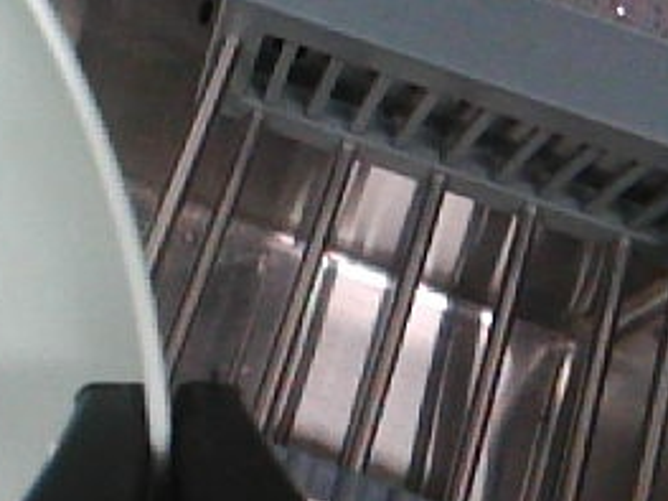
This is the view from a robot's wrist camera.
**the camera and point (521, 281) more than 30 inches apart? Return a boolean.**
false

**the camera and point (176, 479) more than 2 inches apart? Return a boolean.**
true

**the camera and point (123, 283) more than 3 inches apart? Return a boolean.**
true

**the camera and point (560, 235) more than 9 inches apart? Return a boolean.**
true

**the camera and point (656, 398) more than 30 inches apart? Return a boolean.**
false

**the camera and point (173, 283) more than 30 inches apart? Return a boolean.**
false

